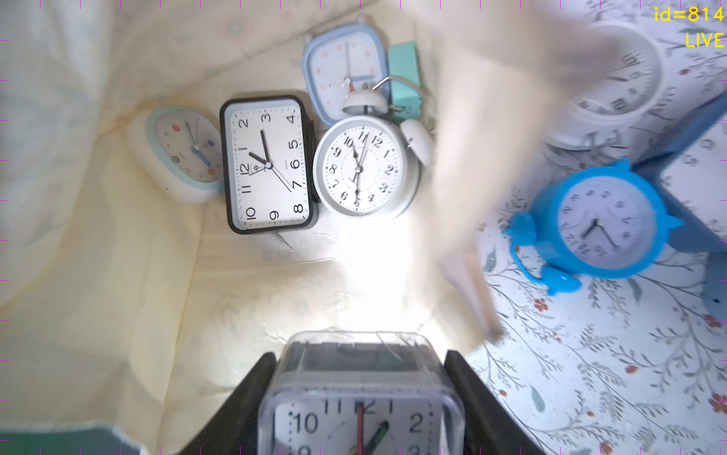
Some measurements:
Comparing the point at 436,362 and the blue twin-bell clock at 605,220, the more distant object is the blue twin-bell clock at 605,220.
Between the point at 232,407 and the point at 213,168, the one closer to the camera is the point at 232,407.
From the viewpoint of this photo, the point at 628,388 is 263 millimeters away.
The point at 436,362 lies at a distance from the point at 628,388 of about 328 millimeters.
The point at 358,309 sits 308 millimeters from the camera.
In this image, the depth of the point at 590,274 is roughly 255 millimeters.
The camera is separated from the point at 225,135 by 289 millimeters.
